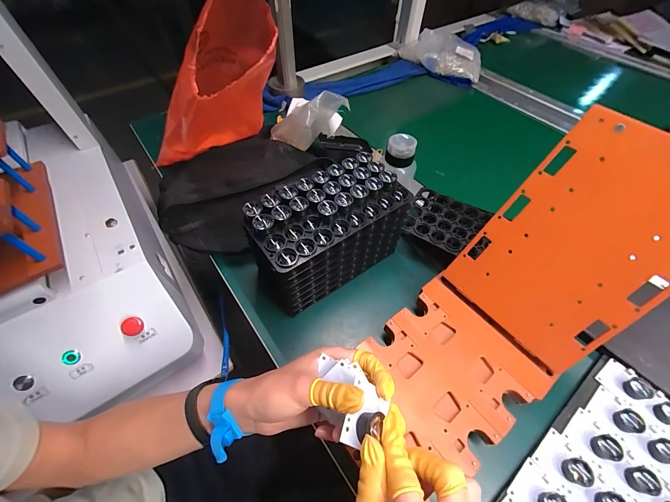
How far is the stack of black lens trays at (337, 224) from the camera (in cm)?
38.2
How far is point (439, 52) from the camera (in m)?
0.799
